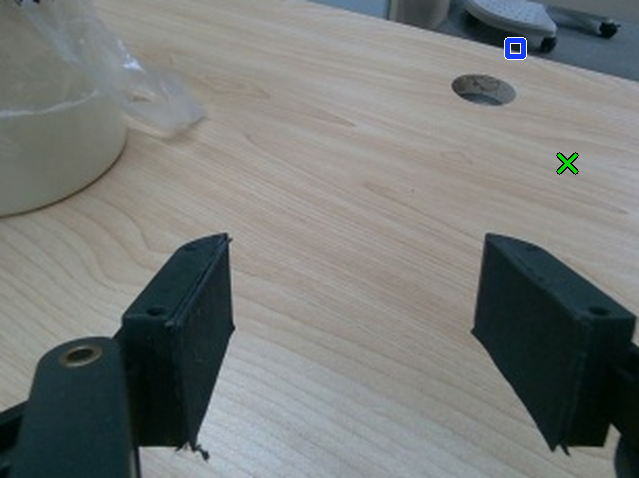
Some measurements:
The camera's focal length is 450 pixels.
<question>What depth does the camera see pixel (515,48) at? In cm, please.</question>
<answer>about 173.6 cm</answer>
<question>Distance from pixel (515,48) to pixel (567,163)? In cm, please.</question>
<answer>about 170.4 cm</answer>
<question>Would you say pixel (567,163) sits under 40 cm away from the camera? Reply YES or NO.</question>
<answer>YES</answer>
